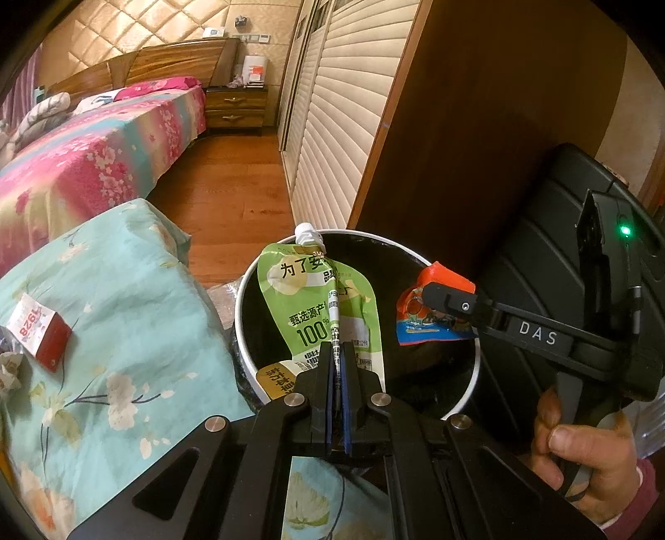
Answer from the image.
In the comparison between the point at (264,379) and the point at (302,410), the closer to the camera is the point at (302,410).
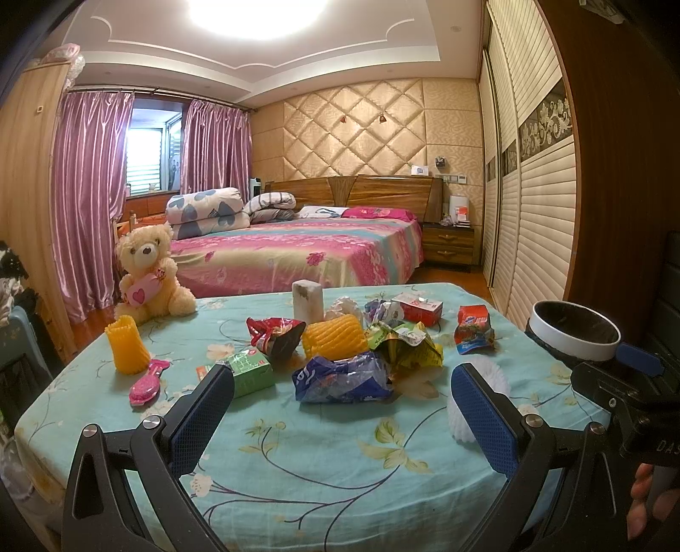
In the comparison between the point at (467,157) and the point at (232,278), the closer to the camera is the point at (232,278).
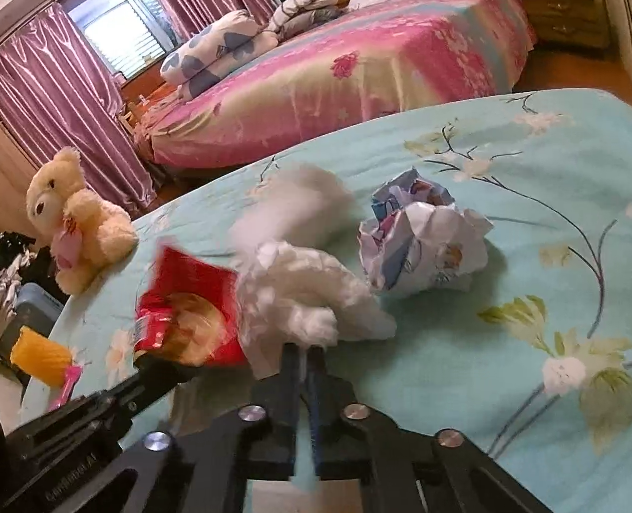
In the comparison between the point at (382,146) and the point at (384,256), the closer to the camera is the point at (384,256).
